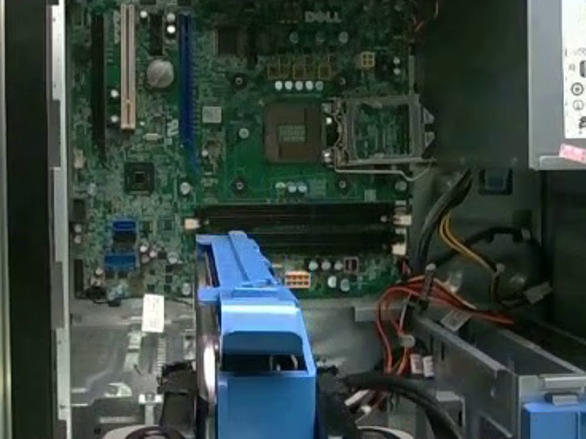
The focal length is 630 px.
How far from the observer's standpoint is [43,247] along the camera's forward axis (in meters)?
0.279

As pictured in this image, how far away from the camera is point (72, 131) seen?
16.61 inches

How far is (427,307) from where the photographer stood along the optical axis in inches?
17.55

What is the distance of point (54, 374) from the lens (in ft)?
0.948

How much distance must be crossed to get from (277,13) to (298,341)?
0.351m

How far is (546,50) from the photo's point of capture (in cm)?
33.3

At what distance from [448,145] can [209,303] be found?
0.993 ft

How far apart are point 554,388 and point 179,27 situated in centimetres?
31.6

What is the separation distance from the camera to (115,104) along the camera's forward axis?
42.3 cm

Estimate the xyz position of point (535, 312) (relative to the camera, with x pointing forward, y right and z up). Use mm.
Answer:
(496, 176, -67)

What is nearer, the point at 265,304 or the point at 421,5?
the point at 265,304

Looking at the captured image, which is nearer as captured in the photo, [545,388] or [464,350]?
[545,388]

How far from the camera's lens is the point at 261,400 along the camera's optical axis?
13.6 centimetres

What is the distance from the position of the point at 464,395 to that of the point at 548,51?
0.672 feet

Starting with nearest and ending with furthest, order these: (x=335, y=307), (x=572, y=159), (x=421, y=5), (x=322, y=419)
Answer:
(x=322, y=419) → (x=572, y=159) → (x=421, y=5) → (x=335, y=307)

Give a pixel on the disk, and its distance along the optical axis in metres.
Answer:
(257, 372), 0.137 metres

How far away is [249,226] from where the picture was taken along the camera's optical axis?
44.9 centimetres

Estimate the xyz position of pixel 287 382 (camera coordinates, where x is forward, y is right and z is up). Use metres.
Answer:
(0.136, -0.002, -0.034)
